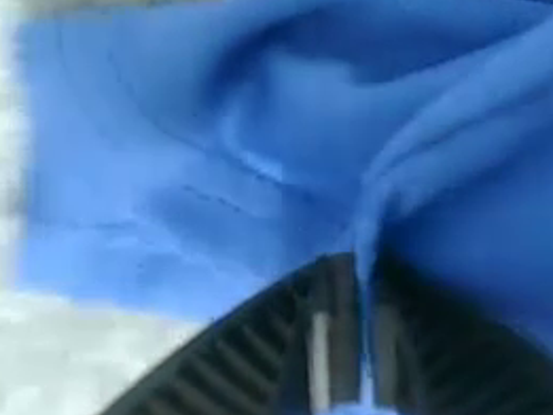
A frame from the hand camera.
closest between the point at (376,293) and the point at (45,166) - The point at (376,293)
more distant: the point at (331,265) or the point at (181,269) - The point at (181,269)
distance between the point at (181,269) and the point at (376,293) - 1.6 inches
